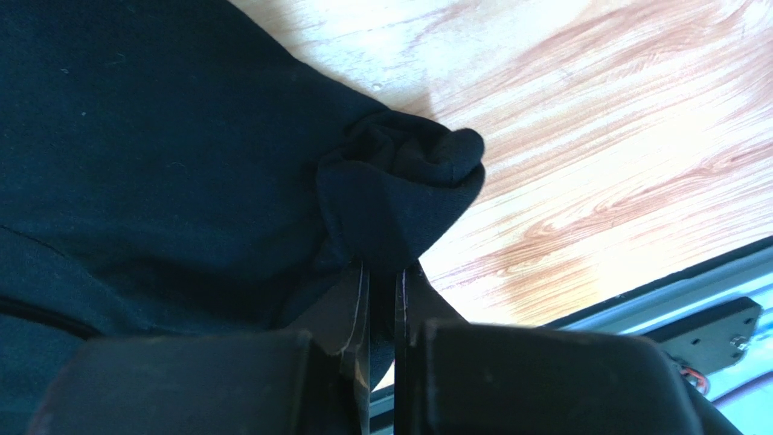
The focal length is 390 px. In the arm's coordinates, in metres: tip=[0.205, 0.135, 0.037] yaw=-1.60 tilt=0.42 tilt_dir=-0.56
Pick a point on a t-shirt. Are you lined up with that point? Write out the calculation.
T-shirt: pixel (136, 182)
Spot straight below the gripper: (369, 231)
Offset right in the picture ≈ -0.083 m
Offset up in the picture ≈ 0.033 m
Picture right, in the arm's axes = (cos(yaw), sin(yaw)) = (cos(-1.60), sin(-1.60)) = (-0.029, -1.000)
Picture up, in the arm's axes = (-sin(yaw), cos(yaw)) = (1.000, -0.029)
Move = offset right * picture right + offset up * picture up = -0.083 * (-0.029, -1.000) + 0.033 * (1.000, -0.029) = (0.035, 0.082) m
Goal = tip + move = (0.205, 0.135) + (0.035, 0.082) = (0.240, 0.217) m
Length of the move = sqrt(0.035^2 + 0.082^2) = 0.089 m
Lined up (within 0.02 m)? 0.089 >= 0.02, so no
